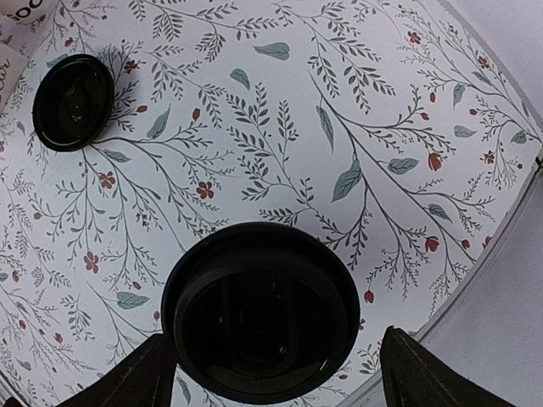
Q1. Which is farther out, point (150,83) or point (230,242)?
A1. point (150,83)

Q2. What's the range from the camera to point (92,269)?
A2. 221 mm

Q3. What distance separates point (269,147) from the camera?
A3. 227 mm

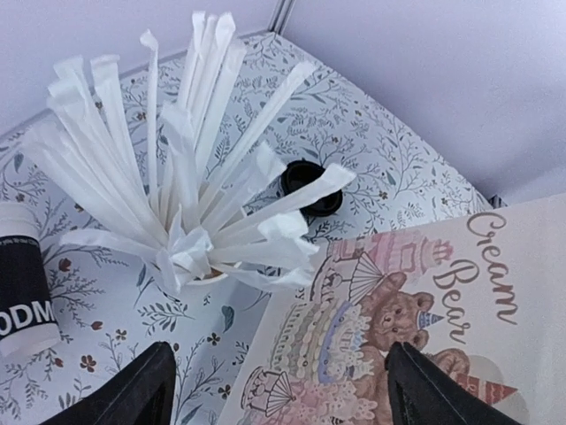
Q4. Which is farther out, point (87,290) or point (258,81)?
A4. point (258,81)

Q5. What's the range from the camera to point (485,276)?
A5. 146 mm

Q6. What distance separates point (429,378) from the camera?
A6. 66 mm

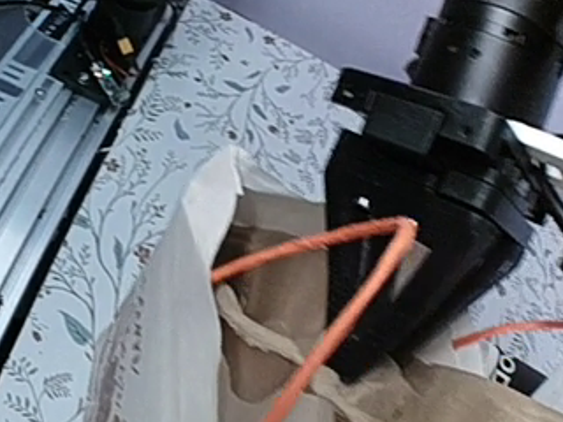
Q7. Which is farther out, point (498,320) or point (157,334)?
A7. point (498,320)

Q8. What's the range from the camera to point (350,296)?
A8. 215 mm

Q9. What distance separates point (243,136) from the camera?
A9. 640 mm

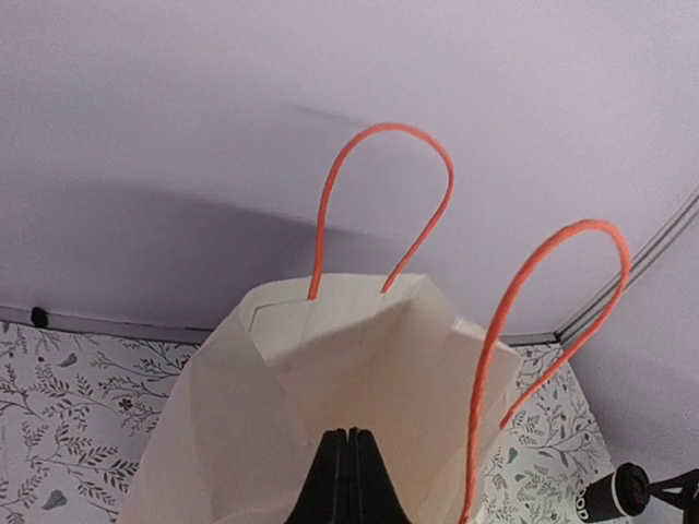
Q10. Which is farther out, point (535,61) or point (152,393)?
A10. point (152,393)

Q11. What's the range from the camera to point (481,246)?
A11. 450 mm

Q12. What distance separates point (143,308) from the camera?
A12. 410 mm

